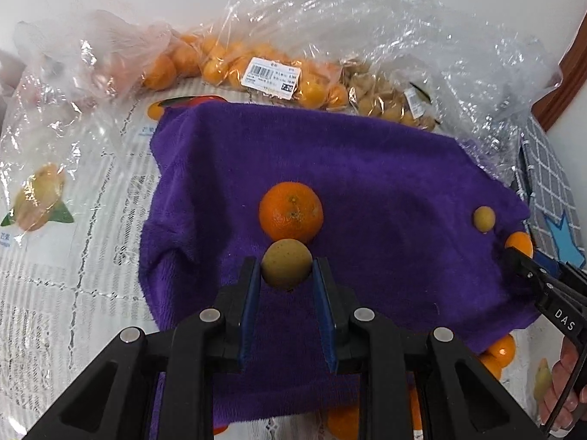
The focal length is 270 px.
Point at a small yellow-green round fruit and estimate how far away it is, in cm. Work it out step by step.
Pixel: (285, 265)
Opposite edges: (267, 283), (305, 245)
Span in pixels = sqrt((305 - 267)^2 + (283 - 245)^2) = 54 px
Real span: about 2.5 cm
Depth = focal length * real span / span in pixels = 270 * 2.5 / 54 = 12.5 cm
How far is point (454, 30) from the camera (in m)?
0.210
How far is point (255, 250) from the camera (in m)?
0.169
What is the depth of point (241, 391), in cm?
11.7
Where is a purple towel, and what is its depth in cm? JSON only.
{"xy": [400, 193], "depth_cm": 22.7}
